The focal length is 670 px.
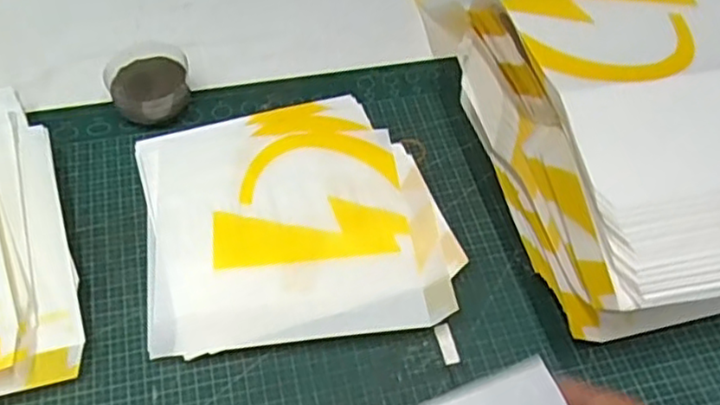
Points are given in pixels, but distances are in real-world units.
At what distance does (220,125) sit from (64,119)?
0.126 meters

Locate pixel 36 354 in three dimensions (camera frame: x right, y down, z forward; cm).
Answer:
(-19.1, 9.0, 39.5)

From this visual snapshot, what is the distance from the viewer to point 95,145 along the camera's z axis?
51.3 centimetres

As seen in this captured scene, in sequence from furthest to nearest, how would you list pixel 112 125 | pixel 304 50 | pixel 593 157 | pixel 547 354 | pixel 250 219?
pixel 304 50 → pixel 112 125 → pixel 250 219 → pixel 547 354 → pixel 593 157

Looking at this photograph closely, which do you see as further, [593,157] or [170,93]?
[170,93]

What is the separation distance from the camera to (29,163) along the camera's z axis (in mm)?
466

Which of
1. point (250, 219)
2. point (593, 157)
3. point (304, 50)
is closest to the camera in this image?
point (593, 157)

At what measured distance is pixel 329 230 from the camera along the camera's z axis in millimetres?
470

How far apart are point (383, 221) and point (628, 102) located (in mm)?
178

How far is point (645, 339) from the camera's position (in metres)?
0.435

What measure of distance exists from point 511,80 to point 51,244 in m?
0.330

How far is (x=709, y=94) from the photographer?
41.1 centimetres

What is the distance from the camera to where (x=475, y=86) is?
1.672 ft

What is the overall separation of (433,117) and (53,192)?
29.3 cm

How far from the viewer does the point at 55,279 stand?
1.391 feet

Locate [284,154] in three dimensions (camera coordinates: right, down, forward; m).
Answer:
(-0.057, -0.036, 0.503)

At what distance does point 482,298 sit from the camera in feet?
1.484

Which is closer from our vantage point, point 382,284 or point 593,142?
point 593,142

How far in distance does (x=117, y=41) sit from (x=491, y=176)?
36.3 centimetres

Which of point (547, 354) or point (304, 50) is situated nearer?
point (547, 354)

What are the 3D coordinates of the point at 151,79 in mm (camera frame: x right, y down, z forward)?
(-164, -97, 523)

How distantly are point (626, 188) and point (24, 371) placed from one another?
1.197ft

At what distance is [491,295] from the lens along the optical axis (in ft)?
1.490
